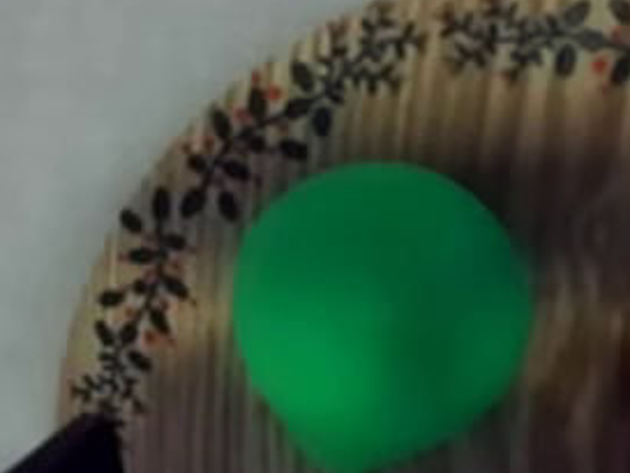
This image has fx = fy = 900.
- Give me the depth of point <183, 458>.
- 26.0 centimeters.
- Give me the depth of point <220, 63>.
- 25.5 centimeters.
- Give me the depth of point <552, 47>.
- 22.2 centimeters.
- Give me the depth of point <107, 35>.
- 26.5 centimeters.
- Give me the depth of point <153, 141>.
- 26.3 centimeters.
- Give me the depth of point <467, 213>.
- 19.2 centimeters.
